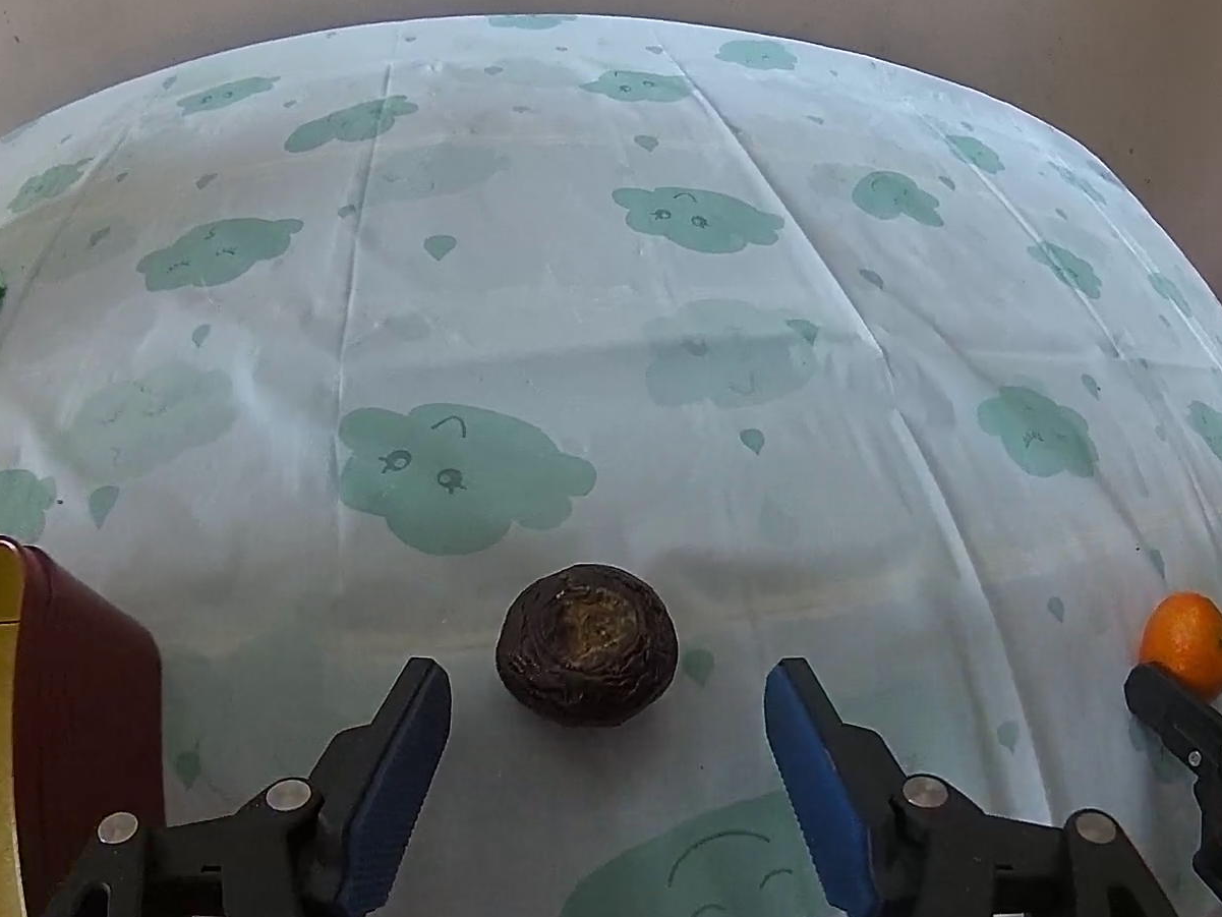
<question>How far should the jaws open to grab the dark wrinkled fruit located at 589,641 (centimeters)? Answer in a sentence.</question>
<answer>The estimated width of the dark wrinkled fruit located at 589,641 is 3.5 cm.</answer>
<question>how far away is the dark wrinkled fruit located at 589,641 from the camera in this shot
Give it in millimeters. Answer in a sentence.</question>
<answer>The camera is separated from the dark wrinkled fruit located at 589,641 by 115 mm.</answer>
